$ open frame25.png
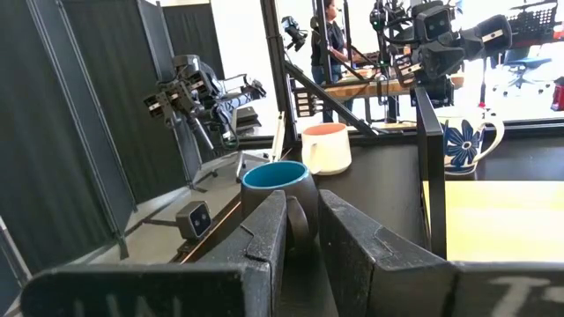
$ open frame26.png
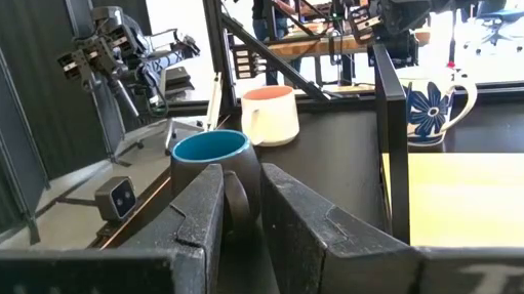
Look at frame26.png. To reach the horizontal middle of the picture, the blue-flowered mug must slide left.
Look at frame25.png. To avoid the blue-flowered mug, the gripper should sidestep left.
